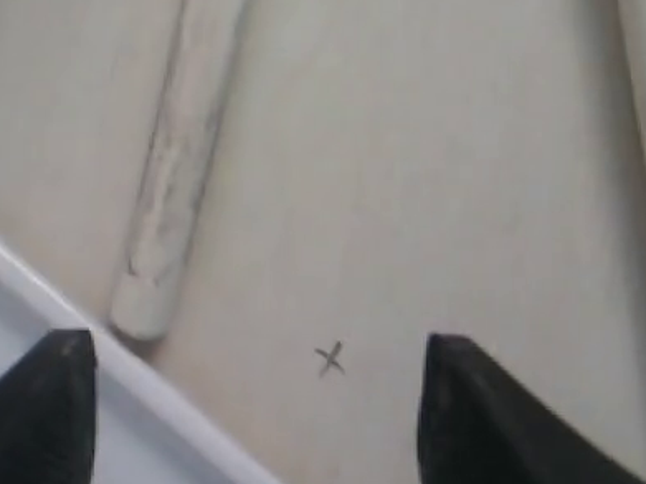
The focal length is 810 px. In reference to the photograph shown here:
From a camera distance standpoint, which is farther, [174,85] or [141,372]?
[141,372]

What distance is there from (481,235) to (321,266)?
0.038 metres

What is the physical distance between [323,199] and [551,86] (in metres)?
0.057

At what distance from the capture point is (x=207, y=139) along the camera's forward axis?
184 mm

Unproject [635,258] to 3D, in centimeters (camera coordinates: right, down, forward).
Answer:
(7.0, 0.3, 19.3)

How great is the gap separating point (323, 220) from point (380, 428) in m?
0.054

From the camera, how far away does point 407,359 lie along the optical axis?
0.660ft

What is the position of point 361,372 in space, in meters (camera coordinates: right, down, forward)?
(0.009, 0.031, 0.202)

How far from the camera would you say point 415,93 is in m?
0.185

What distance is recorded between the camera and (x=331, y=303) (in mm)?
198

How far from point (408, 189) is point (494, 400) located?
0.097 m

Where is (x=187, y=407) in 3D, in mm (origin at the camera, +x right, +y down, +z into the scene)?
(-34, 41, 205)

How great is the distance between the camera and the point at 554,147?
187 mm

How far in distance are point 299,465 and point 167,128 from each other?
9.0 centimetres

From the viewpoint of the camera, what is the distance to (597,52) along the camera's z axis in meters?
0.182

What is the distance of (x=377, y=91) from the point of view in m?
0.185

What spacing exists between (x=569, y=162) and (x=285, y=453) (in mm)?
98

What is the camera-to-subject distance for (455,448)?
106 millimetres

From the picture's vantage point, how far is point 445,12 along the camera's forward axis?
181mm
